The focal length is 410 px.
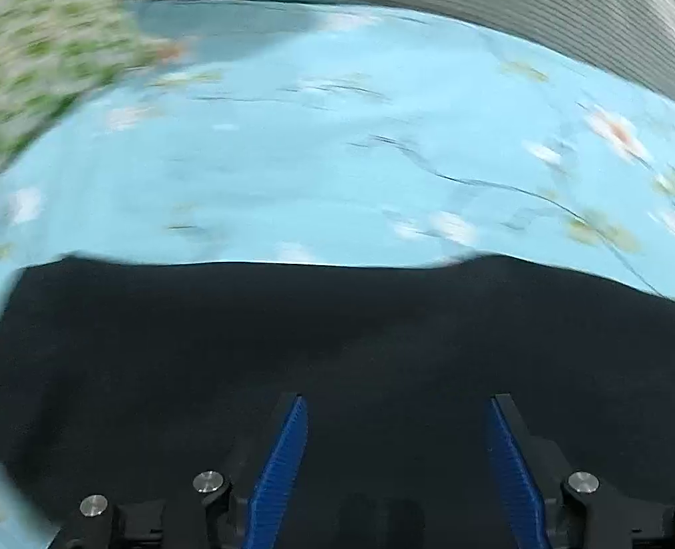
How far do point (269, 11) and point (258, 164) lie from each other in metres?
0.34

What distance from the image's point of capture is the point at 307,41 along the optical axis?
45.6cm

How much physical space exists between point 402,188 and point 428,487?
0.730ft

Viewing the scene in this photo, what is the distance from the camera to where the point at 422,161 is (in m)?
0.33

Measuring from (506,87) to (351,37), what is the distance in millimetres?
204

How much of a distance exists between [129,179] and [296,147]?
14.1 centimetres

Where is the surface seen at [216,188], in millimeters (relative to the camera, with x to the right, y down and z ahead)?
(-91, -64, 294)

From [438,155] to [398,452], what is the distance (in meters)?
0.26

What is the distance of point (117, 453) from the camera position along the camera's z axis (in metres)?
0.15

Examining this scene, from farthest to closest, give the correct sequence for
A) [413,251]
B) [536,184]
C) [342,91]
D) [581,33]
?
[581,33]
[342,91]
[536,184]
[413,251]

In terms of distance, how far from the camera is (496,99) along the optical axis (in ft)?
1.36

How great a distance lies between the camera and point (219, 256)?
25.1 centimetres

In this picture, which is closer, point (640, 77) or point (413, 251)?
point (413, 251)

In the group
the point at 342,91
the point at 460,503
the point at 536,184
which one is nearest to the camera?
the point at 460,503

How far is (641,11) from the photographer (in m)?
0.41

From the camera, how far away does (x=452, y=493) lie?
5.81 inches

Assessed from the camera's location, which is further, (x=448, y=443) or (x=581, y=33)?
(x=581, y=33)

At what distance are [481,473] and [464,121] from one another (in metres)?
0.34

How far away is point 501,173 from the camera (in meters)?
0.34

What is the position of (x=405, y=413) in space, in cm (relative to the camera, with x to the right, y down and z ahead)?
(2.8, 5.9, 16.6)

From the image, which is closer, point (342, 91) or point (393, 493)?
point (393, 493)

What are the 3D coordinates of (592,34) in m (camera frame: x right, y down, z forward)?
(0.373, -0.381, 0.462)

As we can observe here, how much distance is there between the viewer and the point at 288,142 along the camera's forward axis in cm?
33.5
